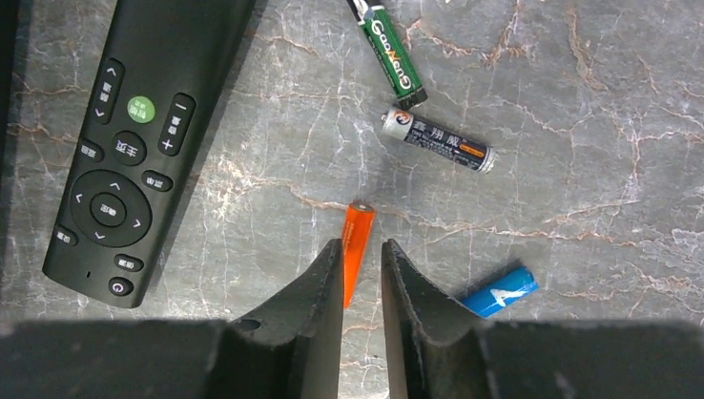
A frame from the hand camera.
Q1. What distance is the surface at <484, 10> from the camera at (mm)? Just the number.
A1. 137

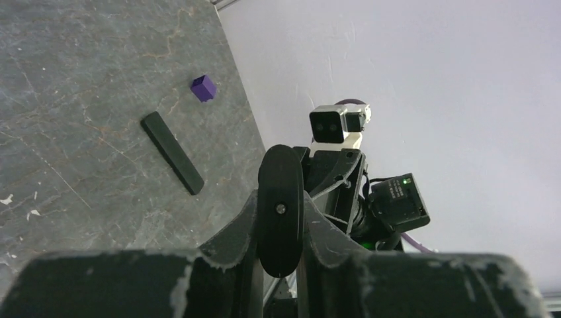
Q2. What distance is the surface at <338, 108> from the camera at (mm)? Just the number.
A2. 335

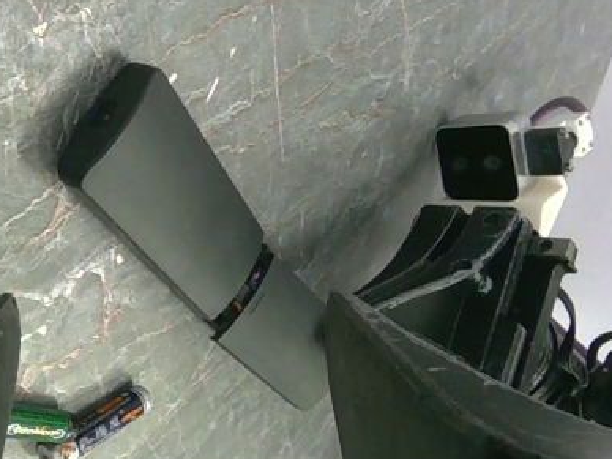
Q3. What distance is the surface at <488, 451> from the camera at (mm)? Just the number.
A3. 76

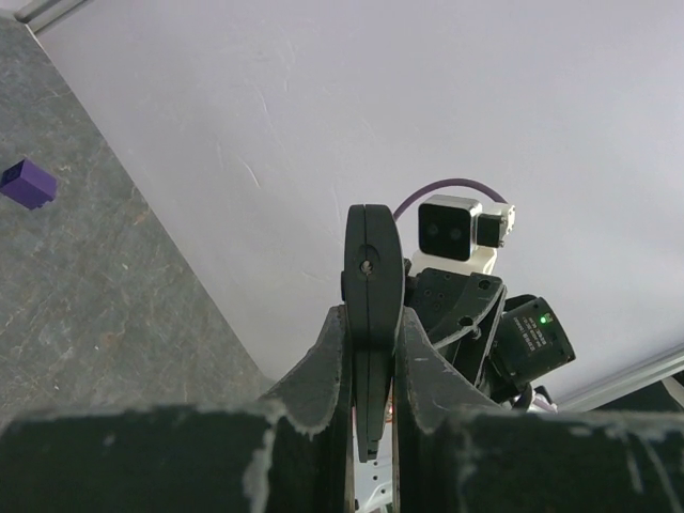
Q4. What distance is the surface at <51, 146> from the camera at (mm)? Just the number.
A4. 635

